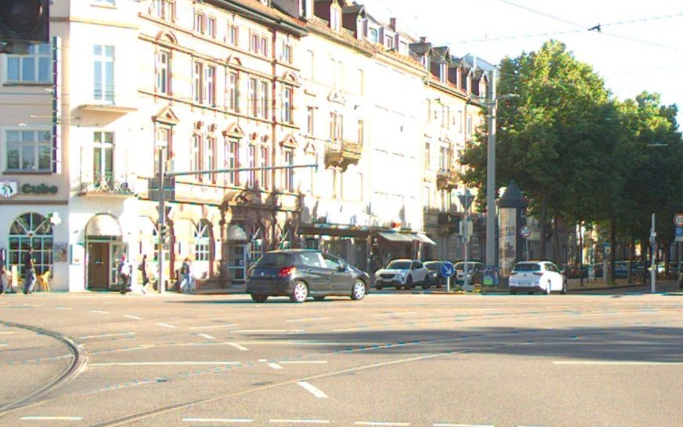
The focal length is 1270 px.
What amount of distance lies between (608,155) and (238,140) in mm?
20254

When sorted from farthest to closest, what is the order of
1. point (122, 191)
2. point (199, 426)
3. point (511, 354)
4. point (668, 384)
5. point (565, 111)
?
1. point (565, 111)
2. point (122, 191)
3. point (511, 354)
4. point (668, 384)
5. point (199, 426)

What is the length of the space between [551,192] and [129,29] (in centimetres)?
2611

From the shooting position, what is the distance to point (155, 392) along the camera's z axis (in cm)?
1303

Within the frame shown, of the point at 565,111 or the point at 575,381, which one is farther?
the point at 565,111

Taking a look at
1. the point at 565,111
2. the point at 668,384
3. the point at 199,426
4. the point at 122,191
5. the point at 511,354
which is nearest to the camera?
the point at 199,426

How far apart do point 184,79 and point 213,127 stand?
142 inches

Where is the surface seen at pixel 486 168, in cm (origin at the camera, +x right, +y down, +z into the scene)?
(788, -235, 6868)

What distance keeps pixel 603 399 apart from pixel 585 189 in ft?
203

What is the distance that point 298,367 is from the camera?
1551 cm

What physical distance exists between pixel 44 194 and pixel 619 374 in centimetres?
4744

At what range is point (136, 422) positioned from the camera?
35.5 feet

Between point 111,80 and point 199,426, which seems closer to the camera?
point 199,426

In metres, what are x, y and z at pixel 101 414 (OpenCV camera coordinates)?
(-2.06, 1.66, 11.30)

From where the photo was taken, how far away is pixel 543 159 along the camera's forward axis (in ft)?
220

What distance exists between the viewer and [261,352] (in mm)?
18176

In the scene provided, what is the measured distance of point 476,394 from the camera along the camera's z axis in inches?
505

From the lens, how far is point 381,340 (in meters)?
20.2

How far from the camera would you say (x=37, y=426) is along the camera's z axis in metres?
10.5

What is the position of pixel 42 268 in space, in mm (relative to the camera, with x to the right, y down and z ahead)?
(-14196, 2539, 62967)

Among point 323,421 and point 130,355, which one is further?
point 130,355

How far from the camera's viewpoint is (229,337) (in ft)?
70.4

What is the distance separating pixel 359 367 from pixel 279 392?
3.19 metres
